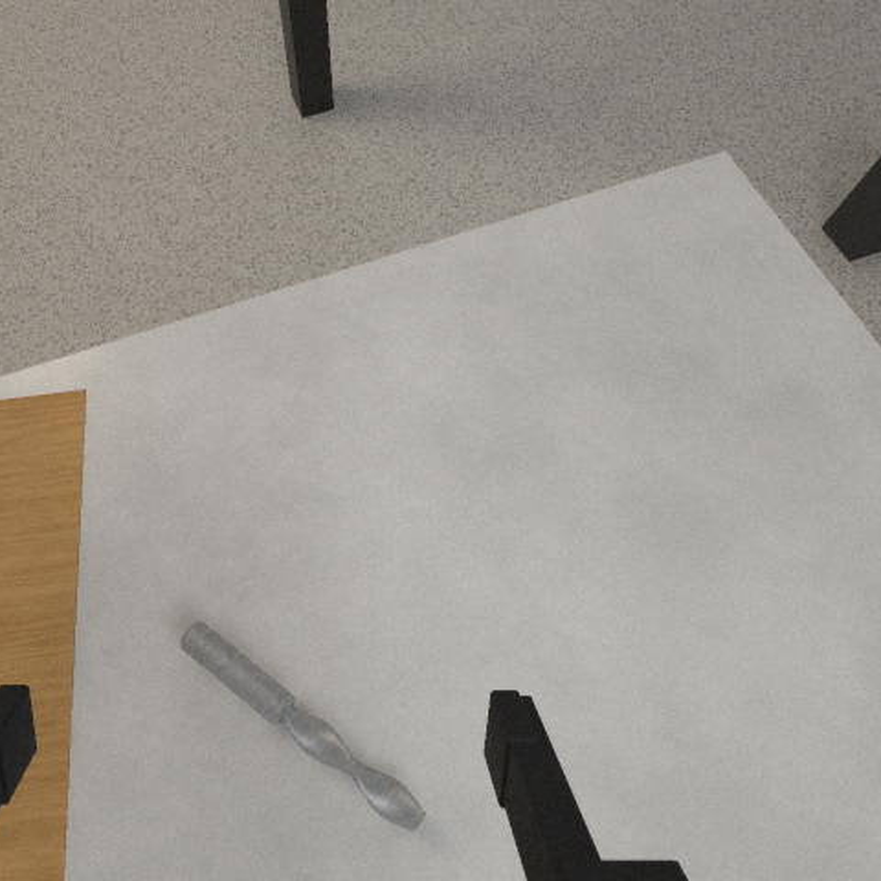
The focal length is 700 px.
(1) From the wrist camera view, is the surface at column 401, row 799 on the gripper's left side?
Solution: No
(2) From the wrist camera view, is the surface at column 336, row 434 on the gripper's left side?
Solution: No
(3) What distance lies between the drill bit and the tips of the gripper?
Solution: 3.7 inches from the fingertips.
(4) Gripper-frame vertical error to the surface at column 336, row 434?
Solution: You need 0.5 inches up.
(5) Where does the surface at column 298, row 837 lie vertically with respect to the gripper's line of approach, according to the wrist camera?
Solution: The surface at column 298, row 837 is 3.6 inches down.
